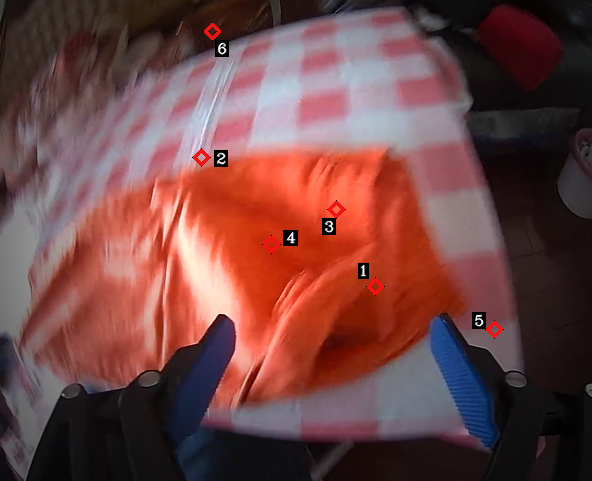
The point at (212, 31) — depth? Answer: 89.5 centimetres
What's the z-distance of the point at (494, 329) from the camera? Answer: 16.3 centimetres
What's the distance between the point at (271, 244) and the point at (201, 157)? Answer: 18.5 centimetres
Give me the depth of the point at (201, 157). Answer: 33.7 centimetres
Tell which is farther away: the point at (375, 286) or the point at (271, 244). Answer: the point at (271, 244)
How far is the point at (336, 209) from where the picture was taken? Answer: 21.1 centimetres
